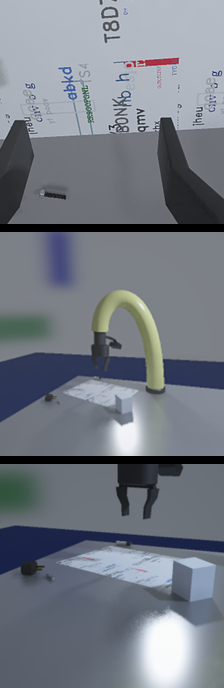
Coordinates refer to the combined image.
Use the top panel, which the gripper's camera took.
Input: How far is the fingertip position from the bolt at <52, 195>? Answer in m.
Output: approx. 0.222 meters
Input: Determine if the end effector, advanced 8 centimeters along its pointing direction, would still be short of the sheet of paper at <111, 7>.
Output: yes
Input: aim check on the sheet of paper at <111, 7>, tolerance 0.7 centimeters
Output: no
